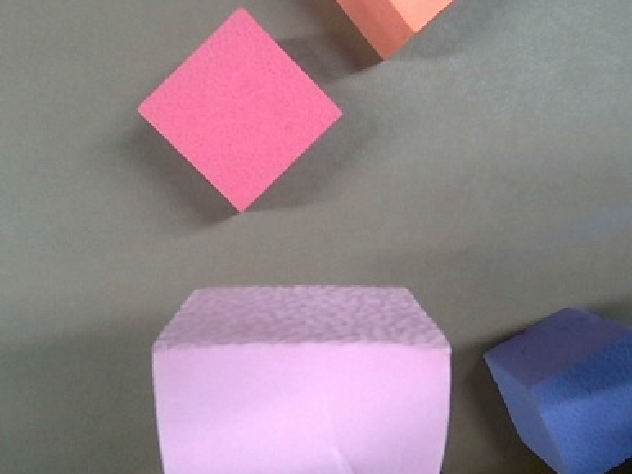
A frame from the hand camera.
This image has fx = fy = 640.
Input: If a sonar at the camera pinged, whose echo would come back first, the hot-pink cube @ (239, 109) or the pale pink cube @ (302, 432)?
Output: the pale pink cube
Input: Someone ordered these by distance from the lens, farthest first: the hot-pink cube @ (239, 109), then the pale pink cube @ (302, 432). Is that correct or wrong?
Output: correct
